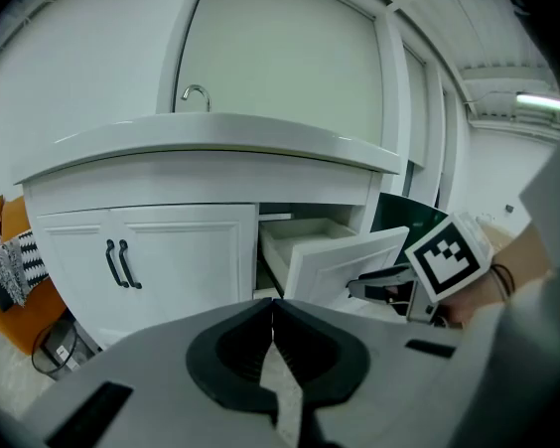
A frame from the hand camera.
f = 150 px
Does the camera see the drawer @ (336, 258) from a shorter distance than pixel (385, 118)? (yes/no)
Yes.
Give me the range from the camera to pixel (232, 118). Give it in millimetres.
Roughly 189 mm.
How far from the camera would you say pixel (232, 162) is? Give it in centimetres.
Roughly 24.6 cm.
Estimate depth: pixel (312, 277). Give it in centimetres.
Roughly 19.8 cm.
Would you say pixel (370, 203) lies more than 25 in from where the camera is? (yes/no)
No.
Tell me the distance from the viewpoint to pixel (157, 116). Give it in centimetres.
Roughly 15.0 cm.
